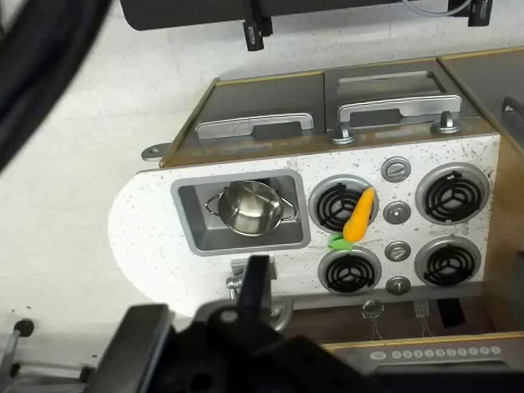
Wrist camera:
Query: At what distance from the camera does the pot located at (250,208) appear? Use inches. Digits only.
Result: 35.1
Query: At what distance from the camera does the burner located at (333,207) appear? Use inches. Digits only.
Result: 33.8
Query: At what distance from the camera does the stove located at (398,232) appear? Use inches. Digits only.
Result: 35.1
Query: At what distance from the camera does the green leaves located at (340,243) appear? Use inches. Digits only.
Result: 35.6
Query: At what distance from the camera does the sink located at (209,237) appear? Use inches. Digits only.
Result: 37.1
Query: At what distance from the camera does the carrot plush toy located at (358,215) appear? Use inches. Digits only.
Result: 33.5
